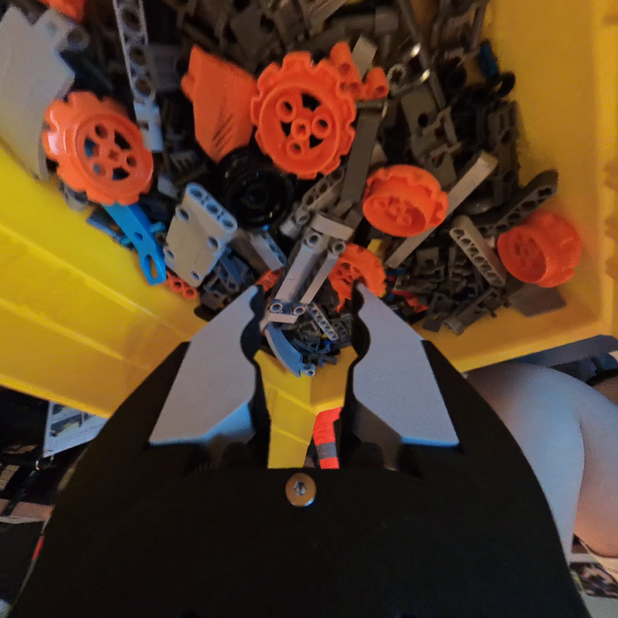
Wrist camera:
Please determine how far apart the spot at column 2, row 266 and the orange wheel at column 359, row 271 are. I need it in m. 0.153 m.
Relative to the camera, is the spot at column 300, row 64 nearer than the orange wheel at column 359, row 271? Answer yes or no. Yes.
distance from camera to the spot at column 615, row 139? I need it in m. 0.076 m.
What's the range from the camera to the grey beam at column 306, row 271? I need it in m. 0.137 m.
